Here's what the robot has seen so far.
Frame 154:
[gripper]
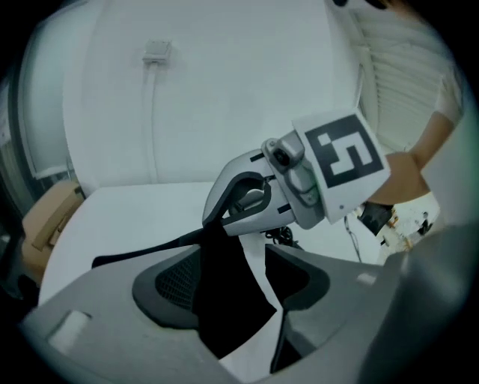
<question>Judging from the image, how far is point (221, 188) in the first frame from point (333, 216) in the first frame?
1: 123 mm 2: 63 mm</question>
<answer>1</answer>
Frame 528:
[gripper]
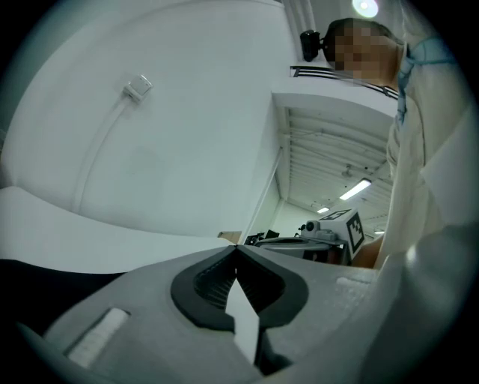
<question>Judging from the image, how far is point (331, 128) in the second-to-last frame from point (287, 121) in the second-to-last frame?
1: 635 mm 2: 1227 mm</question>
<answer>1</answer>
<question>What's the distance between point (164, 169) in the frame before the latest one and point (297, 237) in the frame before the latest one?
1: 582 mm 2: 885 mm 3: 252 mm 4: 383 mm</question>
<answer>1</answer>
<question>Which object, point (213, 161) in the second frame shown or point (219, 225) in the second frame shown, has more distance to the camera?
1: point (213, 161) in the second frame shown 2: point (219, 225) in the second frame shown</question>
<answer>2</answer>
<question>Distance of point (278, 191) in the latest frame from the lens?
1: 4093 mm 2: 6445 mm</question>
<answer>1</answer>
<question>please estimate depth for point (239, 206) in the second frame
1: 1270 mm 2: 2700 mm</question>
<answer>1</answer>
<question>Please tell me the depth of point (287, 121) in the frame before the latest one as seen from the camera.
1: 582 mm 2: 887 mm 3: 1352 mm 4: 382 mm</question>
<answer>1</answer>
